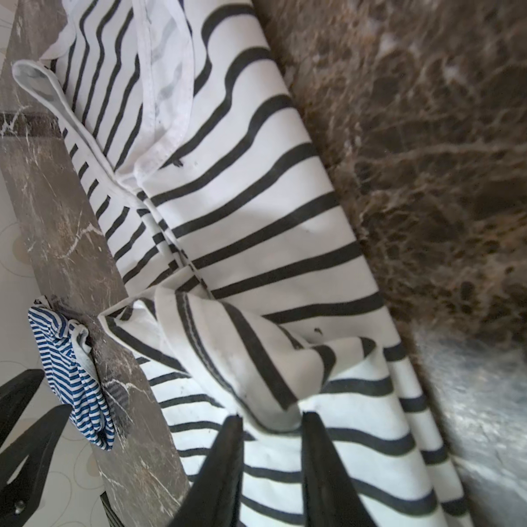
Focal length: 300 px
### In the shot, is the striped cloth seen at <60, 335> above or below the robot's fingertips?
In the shot, the striped cloth seen at <60, 335> is above the robot's fingertips.

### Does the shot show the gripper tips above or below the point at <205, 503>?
The gripper tips appear above the point at <205, 503> in the shot.

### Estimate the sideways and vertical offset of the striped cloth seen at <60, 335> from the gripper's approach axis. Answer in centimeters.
The in-plane displacement from the gripper axis to the striped cloth seen at <60, 335> amounts to 27.4 centimeters to the left and 16.1 centimeters down.

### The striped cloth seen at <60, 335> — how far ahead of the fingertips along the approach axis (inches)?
Around 9.3 inches to go.

